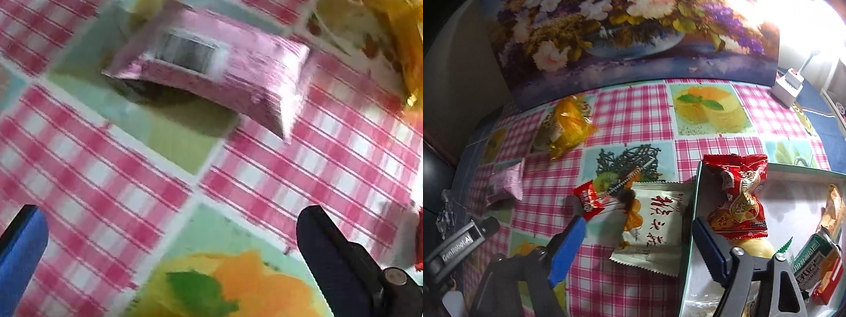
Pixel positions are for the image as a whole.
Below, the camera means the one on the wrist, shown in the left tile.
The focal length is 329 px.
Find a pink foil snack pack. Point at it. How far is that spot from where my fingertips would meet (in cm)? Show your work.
Where the fingertips would meet: pixel (169, 204), depth ≈ 13.1 cm
Pink foil snack pack: pixel (215, 67), depth ≈ 16.1 cm
Forward = object depth - fingertip depth = 16.1 - 13.1 = 3.0 cm
Right of the fingertips ≈ 2.2 cm
Down from the fingertips ≈ -6.0 cm
Total distance = sqrt(forward^2 + right^2 + down^2) = sqrt(3.0^2 + 2.2^2 + (-6.0)^2) = 7.1 cm
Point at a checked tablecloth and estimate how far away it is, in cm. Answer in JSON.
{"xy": [86, 168], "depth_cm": 17.8}
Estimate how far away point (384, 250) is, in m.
0.152
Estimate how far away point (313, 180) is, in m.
0.170
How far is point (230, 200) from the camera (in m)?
0.169
